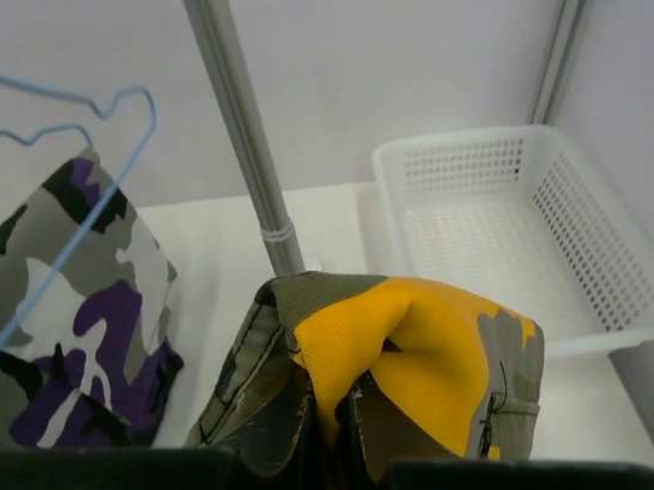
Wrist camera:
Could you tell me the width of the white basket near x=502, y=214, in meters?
I'd say 0.264 meters.
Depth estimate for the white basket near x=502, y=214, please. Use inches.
It's 26.6 inches away.
